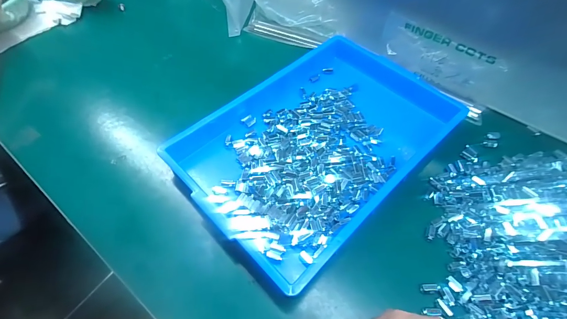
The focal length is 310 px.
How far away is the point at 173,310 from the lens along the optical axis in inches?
15.10

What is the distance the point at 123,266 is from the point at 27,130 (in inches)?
12.86

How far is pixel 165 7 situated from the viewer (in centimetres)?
81.4

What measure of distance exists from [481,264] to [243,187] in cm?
32.8

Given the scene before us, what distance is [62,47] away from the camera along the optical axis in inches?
27.39

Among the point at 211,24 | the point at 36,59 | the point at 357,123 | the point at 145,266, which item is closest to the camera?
the point at 145,266

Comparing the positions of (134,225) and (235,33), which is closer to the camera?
(134,225)

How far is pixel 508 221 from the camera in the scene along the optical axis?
1.331 feet

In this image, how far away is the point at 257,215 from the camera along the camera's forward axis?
1.452 feet

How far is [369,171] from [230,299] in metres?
0.27

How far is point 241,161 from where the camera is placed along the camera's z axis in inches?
19.44

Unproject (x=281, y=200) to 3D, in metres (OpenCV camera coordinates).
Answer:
(-0.003, 0.059, 0.448)

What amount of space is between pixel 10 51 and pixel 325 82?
0.66m

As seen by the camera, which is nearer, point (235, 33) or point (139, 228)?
point (139, 228)

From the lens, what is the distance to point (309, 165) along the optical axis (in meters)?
0.47

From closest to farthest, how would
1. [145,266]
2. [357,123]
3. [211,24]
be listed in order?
[145,266]
[357,123]
[211,24]

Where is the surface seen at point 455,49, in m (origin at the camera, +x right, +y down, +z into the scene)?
(0.283, -0.180, 0.512)

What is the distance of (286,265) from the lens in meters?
0.40

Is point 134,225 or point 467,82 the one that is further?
point 467,82

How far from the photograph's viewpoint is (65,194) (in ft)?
1.52

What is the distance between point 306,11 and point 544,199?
0.51 metres

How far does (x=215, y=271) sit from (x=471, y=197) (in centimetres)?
36.6

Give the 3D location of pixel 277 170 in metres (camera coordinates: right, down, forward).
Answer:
(-0.008, 0.017, 0.467)
